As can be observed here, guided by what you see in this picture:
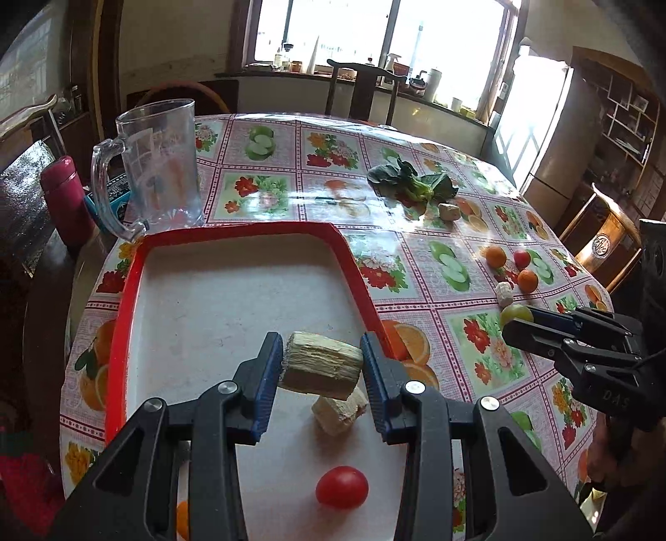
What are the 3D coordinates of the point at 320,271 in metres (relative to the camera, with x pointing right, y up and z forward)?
(0.001, 0.001, 0.256)

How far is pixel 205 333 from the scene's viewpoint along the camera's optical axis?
0.630ft

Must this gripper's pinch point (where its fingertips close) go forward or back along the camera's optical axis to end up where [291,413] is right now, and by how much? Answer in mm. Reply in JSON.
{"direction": "forward", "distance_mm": 33}

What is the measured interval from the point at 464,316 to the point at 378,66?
1.674m

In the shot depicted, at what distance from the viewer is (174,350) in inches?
6.93

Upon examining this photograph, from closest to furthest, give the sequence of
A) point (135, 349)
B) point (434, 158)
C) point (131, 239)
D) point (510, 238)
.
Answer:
1. point (135, 349)
2. point (131, 239)
3. point (510, 238)
4. point (434, 158)

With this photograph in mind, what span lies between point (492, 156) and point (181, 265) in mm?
2007

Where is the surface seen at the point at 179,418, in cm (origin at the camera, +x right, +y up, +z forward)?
(-4.6, -4.8, 6.5)

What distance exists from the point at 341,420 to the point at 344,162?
39.1 centimetres

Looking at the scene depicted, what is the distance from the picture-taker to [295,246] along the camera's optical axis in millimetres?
267

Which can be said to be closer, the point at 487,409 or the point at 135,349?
the point at 487,409

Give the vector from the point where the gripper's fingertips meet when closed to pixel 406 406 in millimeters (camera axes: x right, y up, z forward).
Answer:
(29, -10, -57)

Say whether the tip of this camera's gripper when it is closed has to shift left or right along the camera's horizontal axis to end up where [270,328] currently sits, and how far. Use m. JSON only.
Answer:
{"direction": "left", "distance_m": 0.041}

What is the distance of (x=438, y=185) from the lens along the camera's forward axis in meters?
0.411

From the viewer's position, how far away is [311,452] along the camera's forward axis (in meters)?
0.145

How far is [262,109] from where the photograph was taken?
1.306m

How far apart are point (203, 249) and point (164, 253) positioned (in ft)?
0.141

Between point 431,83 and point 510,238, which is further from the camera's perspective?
point 431,83

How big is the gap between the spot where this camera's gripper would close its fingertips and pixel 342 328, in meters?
0.091

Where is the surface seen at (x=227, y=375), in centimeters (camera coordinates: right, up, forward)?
(-6.9, -7.7, 17.4)

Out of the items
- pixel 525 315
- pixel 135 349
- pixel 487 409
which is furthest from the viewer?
pixel 135 349

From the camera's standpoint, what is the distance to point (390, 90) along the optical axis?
1.218 m

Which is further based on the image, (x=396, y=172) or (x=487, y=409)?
(x=396, y=172)

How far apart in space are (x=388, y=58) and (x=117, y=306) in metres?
1.799

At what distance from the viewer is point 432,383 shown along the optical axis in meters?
0.193

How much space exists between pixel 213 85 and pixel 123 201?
1.432 meters

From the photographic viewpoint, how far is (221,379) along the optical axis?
17.0cm
